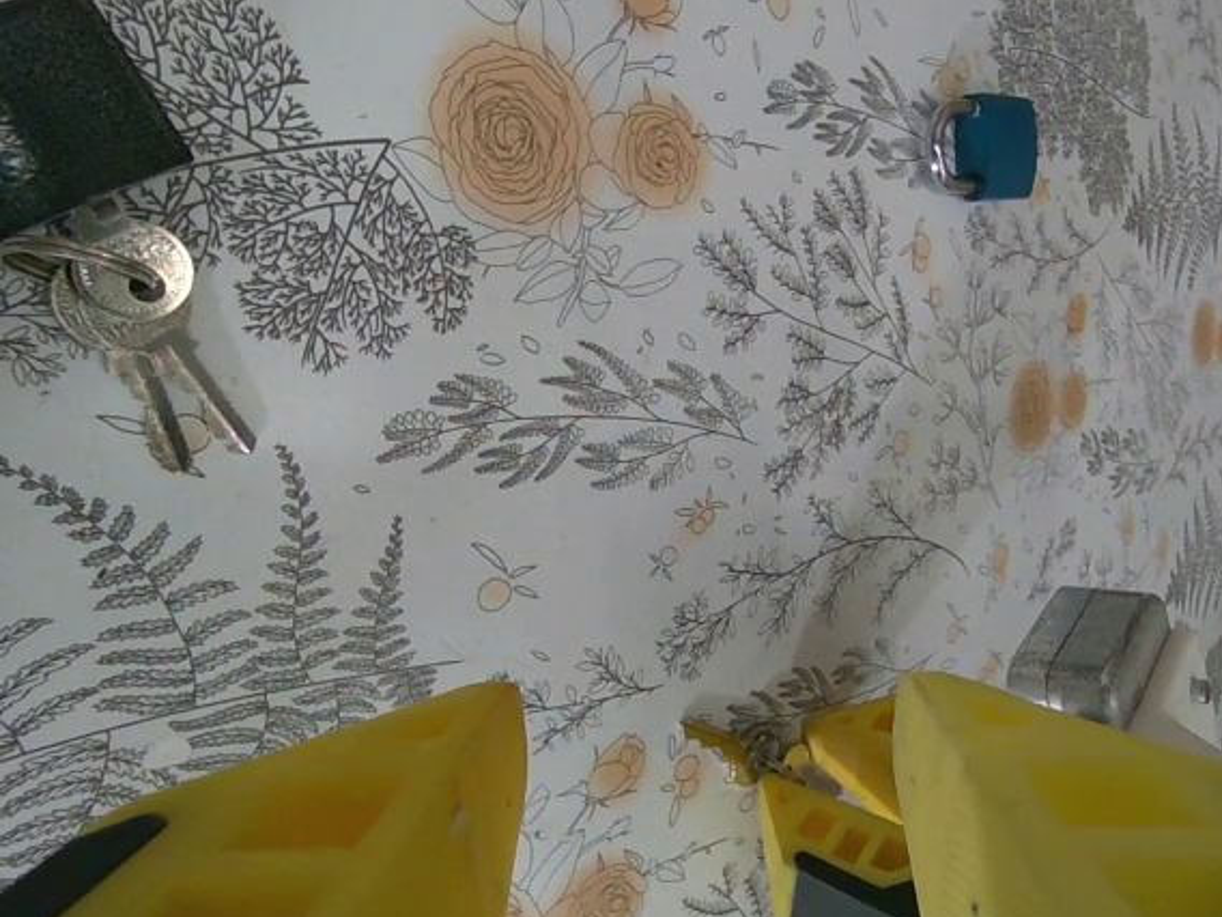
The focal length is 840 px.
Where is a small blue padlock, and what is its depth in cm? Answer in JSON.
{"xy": [986, 130], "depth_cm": 29.5}
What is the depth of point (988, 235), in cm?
32.4
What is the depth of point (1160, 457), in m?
0.469
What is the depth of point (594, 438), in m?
0.208
